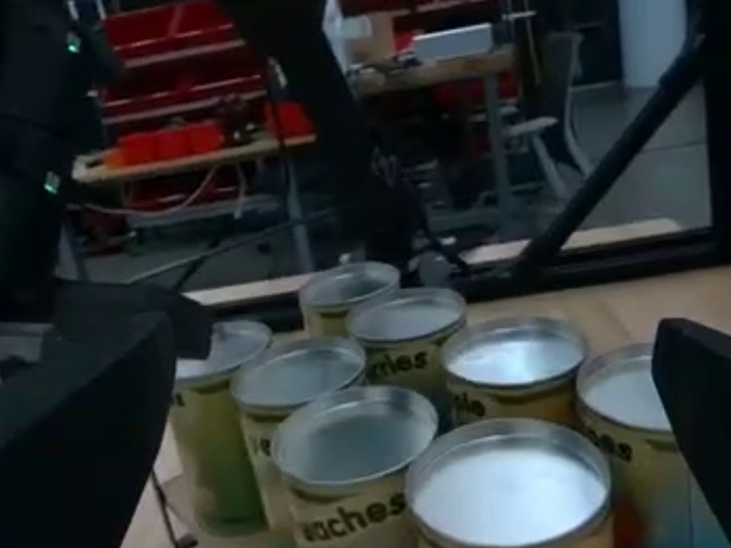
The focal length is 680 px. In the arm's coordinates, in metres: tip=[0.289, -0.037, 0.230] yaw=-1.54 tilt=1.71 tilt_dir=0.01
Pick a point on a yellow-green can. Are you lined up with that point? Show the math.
Yellow-green can: at (205, 415)
Spot straight below the gripper: below the picture
Offset right in the picture ≈ -0.112 m
Offset up in the picture ≈ 0.220 m
Picture right, in the arm's axes = (cos(yaw), sin(yaw)) = (cos(-1.54), sin(-1.54)) = (0.031, -1.000)
Picture up, in the arm's axes = (-sin(yaw), cos(yaw)) = (1.000, 0.031)
Move = offset right × picture right + offset up × picture up = -0.112 × (0.031, -1.000) + 0.220 × (1.000, 0.031) = (0.217, 0.119) m
Goal = tip + move = (0.289, -0.037) + (0.217, 0.119) = (0.506, 0.082) m
Distance to move = √(0.217² + 0.119²) = 0.247 m
Lined up (within 0.02 m)? 0.247 ≥ 0.02, so no
